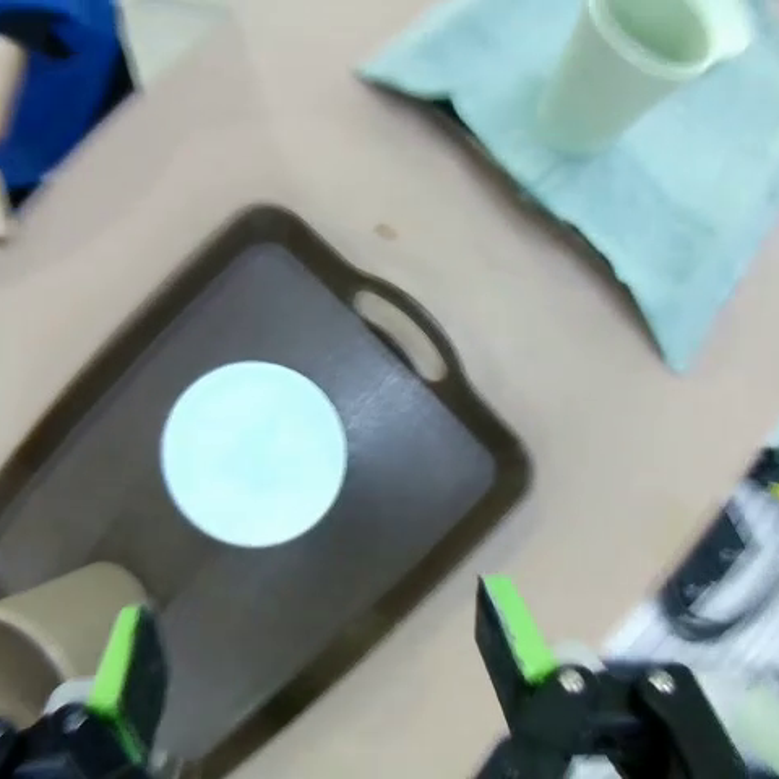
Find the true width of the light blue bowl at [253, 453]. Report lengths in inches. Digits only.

4.6

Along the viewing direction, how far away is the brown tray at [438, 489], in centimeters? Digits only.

42.0

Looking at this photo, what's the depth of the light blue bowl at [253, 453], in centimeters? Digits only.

36.1

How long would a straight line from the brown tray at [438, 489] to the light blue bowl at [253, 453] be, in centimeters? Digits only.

14.0

